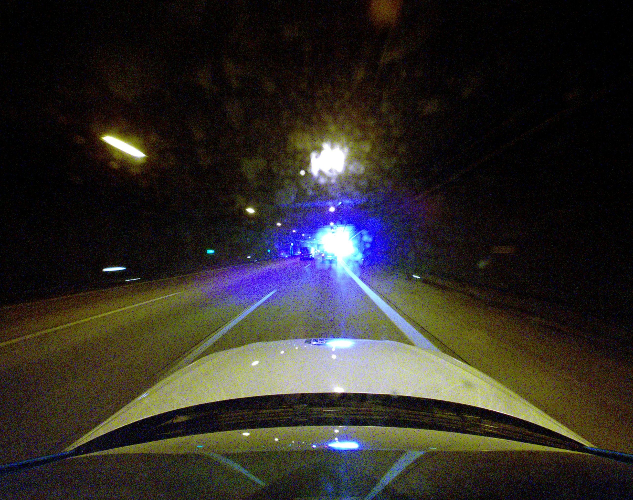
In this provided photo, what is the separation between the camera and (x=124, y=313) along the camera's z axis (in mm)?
5832

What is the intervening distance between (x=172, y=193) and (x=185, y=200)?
6.02 ft

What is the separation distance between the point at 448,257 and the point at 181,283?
492 inches

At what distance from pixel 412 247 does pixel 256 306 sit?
11034 mm

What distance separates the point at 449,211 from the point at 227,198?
12.7 metres

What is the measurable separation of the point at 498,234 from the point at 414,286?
3382 mm

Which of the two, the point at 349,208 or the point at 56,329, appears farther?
the point at 349,208

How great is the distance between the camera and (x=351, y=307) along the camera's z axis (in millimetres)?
6210

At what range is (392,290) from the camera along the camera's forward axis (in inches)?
341

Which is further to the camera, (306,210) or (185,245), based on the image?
(306,210)

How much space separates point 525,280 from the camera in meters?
6.23

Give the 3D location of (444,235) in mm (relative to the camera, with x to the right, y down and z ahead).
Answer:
(5467, -547, 10450)

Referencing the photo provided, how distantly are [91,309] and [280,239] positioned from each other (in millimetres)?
45303

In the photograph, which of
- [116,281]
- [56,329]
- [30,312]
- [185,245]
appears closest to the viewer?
[56,329]

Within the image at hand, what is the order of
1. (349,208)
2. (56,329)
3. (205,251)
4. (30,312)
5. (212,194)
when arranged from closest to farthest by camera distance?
(56,329) < (30,312) < (212,194) < (205,251) < (349,208)

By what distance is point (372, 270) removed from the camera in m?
16.7

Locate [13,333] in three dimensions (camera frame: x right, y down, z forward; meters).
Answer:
(-5.85, 1.58, 4.50)

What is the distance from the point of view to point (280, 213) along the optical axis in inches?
1031

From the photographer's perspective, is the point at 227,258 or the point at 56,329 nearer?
the point at 56,329

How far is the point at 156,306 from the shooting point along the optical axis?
22.0 feet

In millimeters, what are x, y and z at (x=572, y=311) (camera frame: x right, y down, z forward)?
(5188, 1287, 4882)

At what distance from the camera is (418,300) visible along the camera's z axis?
22.6 feet

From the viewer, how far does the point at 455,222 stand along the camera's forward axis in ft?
31.2
